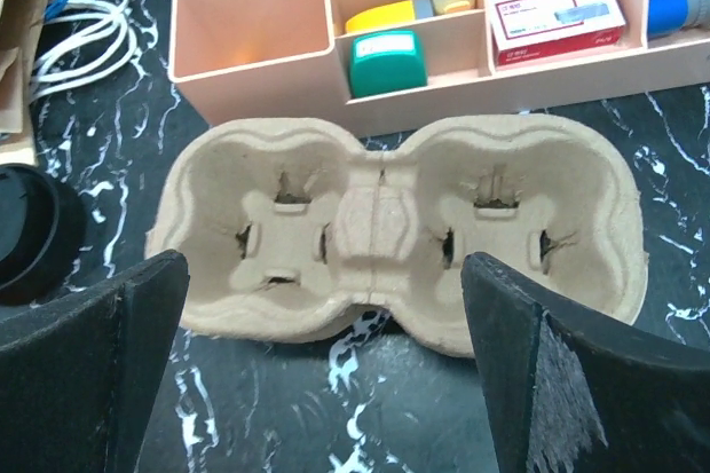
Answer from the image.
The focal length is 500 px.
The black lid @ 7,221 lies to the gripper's left.
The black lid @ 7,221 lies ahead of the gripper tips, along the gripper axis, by 10.0 cm.
